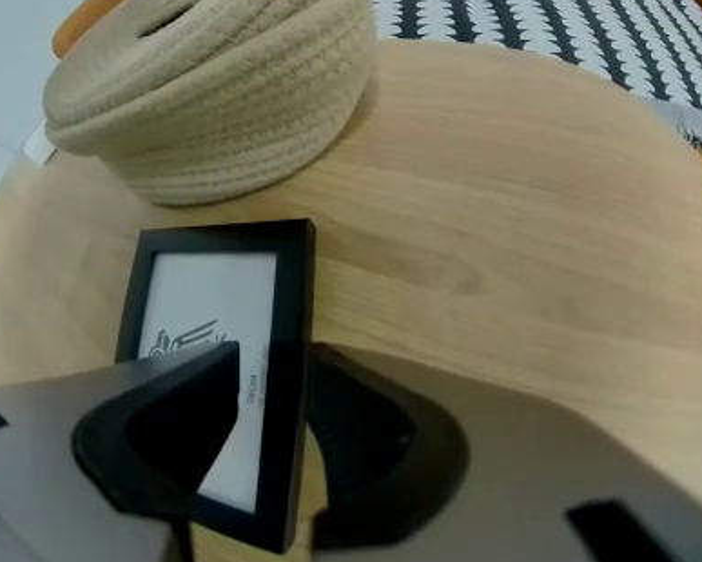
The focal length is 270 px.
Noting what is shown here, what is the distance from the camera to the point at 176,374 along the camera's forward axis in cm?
6.6

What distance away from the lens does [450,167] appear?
135 millimetres

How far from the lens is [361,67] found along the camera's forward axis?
4.24 inches

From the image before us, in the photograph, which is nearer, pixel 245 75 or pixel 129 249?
pixel 245 75

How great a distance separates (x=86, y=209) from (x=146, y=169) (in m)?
0.146

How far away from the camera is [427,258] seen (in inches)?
5.13

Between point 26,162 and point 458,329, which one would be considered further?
point 26,162

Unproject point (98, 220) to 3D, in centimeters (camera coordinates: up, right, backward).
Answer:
(4.1, -21.0, -16.3)

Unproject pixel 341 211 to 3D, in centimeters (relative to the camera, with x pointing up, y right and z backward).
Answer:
(3.6, -0.4, -13.9)

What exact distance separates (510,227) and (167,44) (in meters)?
0.164

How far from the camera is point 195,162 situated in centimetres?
10.9

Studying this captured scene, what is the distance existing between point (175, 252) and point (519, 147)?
7.63 inches

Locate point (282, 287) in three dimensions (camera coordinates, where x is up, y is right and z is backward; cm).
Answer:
(-0.3, -3.1, -12.3)

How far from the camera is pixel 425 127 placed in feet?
0.461

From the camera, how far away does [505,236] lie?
12.7 cm

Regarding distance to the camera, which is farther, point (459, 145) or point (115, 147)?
point (459, 145)

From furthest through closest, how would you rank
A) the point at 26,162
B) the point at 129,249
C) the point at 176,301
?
the point at 26,162, the point at 129,249, the point at 176,301

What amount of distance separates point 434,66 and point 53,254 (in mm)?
366

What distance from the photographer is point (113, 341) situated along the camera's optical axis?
14.1 centimetres

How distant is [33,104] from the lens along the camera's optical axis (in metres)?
0.447

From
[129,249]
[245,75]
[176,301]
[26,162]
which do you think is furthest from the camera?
[26,162]

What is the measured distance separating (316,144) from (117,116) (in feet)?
0.320

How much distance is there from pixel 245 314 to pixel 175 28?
0.125m
